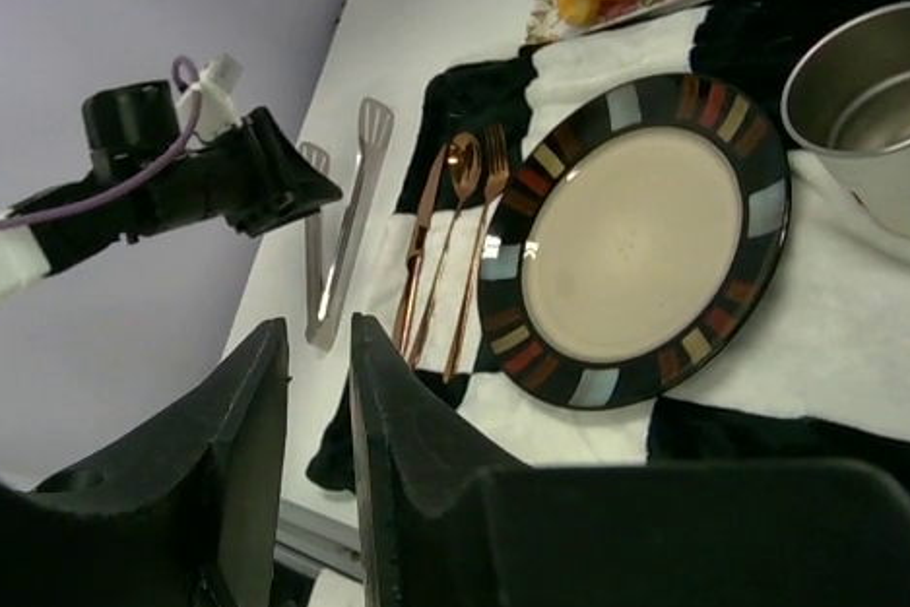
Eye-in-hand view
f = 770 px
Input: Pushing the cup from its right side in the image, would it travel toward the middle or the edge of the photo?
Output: the middle
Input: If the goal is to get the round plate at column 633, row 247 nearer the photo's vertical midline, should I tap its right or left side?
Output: right
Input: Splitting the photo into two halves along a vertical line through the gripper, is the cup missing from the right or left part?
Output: left
